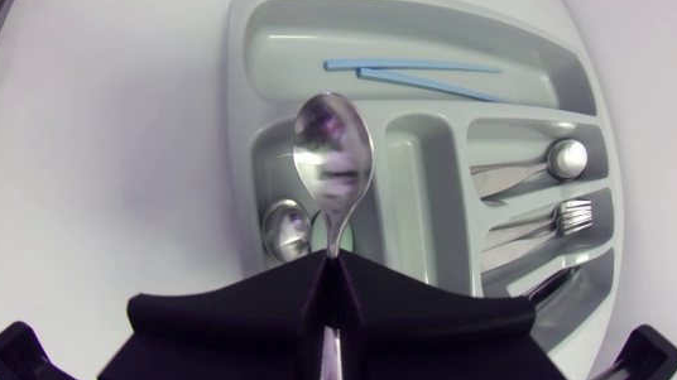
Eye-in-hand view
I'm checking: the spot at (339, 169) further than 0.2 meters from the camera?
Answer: No.
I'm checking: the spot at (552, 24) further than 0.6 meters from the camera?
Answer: No.
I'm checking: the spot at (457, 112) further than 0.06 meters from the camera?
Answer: Yes.
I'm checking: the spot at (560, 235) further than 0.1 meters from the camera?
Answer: Yes.
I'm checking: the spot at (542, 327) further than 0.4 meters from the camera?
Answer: No.
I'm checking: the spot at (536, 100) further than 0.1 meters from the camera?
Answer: Yes.
